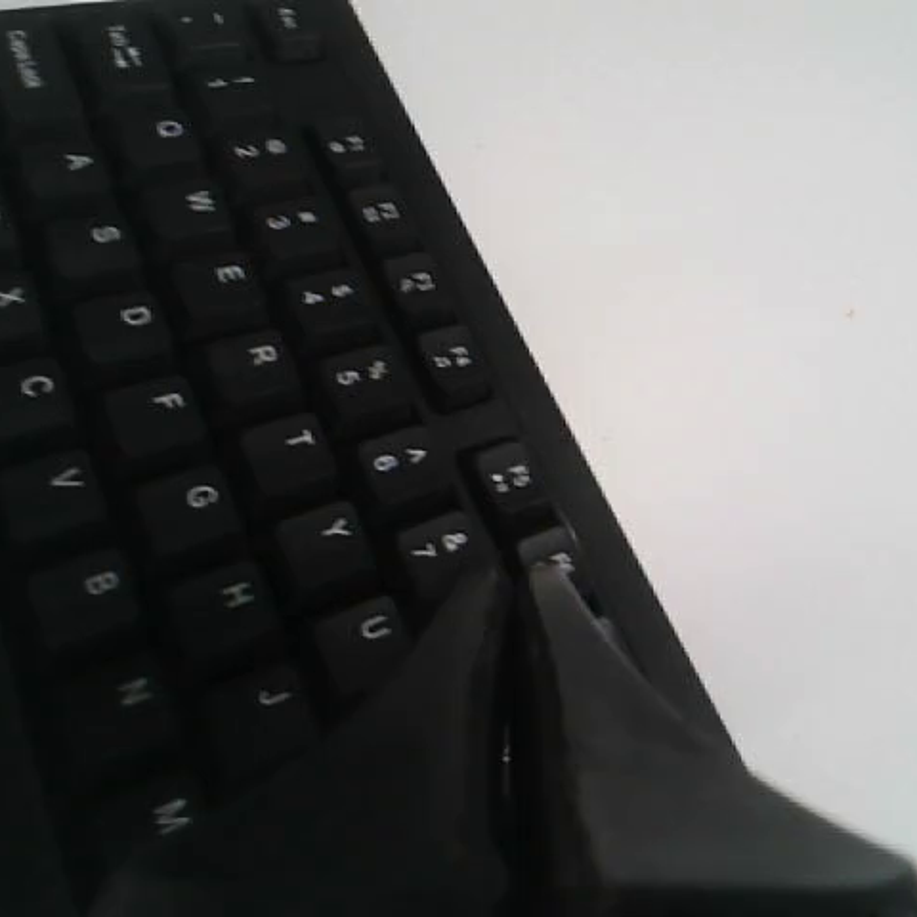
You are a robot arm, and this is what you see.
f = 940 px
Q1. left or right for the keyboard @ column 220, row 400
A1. Left.

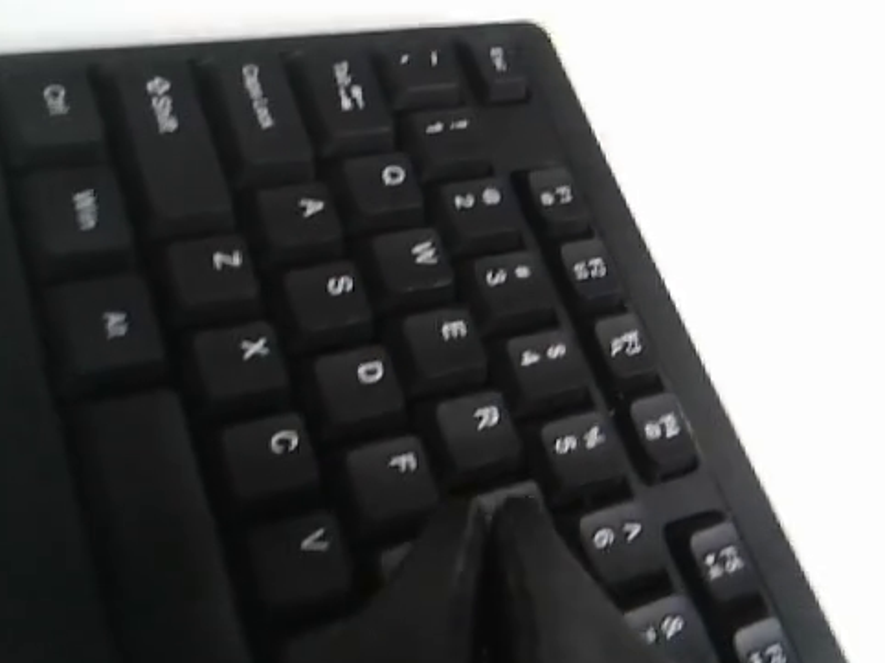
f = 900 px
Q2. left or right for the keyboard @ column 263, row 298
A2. Left.

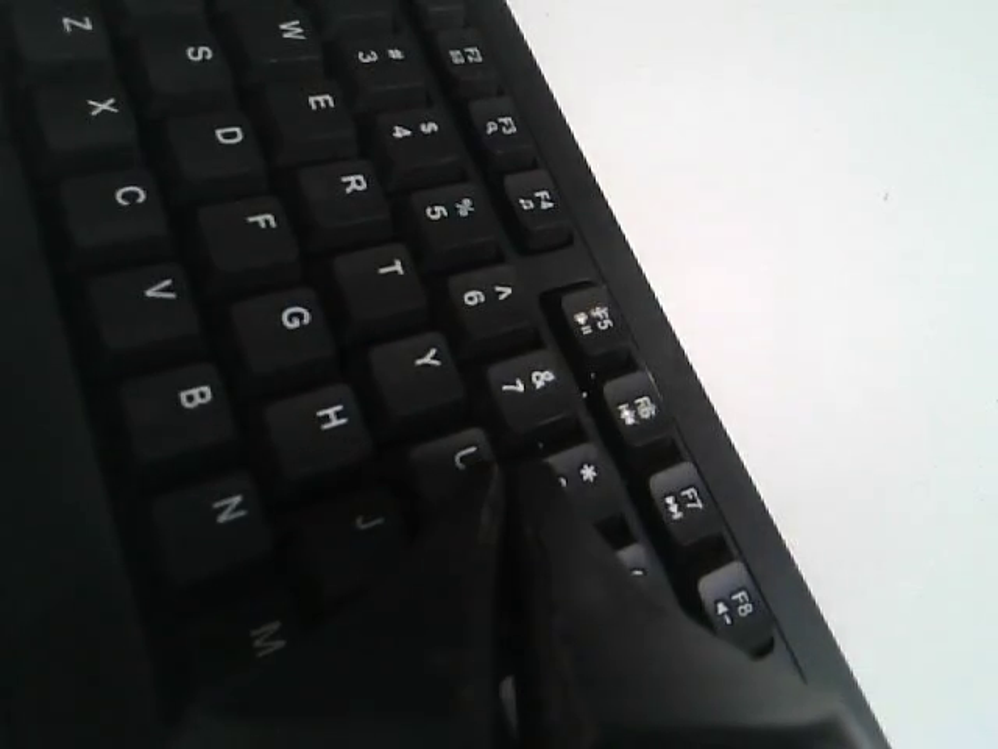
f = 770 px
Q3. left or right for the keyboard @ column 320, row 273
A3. Left.

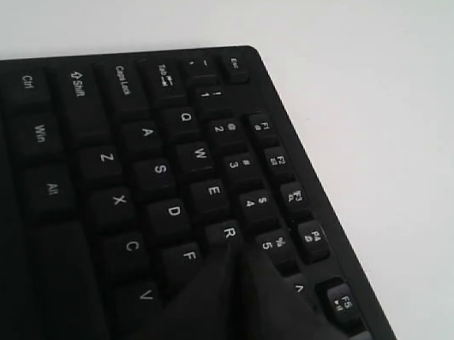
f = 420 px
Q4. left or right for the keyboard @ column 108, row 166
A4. Left.

